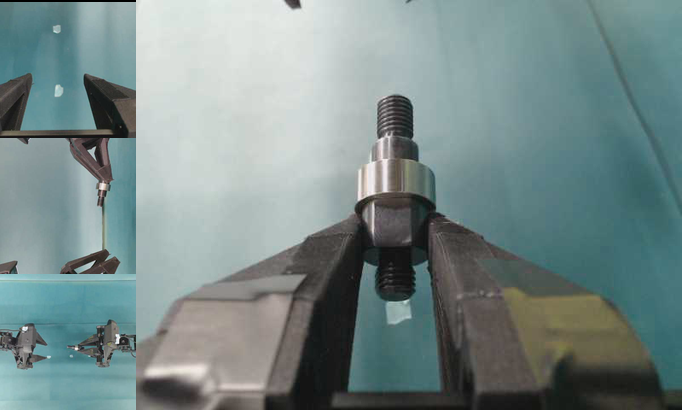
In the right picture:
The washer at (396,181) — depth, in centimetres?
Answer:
15.7
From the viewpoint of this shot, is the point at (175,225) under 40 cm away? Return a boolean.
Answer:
true
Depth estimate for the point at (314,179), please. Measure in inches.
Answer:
10.8
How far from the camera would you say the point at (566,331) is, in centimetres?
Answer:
7.3
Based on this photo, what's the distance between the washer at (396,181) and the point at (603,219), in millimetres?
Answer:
134
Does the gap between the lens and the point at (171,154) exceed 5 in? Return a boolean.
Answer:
true
